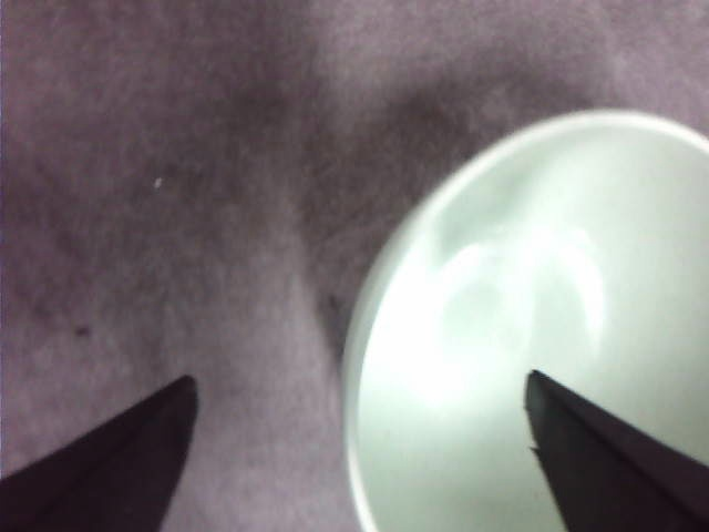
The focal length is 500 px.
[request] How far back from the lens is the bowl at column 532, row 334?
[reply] About 18.3 centimetres.
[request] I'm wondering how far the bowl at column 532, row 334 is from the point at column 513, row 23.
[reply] About 10.8 centimetres.
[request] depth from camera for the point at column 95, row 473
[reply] About 8.3 centimetres.
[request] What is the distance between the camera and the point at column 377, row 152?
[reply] About 16.3 centimetres.
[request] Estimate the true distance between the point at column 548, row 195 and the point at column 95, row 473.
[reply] About 13.9 centimetres.
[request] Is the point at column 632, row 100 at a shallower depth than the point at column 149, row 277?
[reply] No.
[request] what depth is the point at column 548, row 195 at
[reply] About 15.8 centimetres.
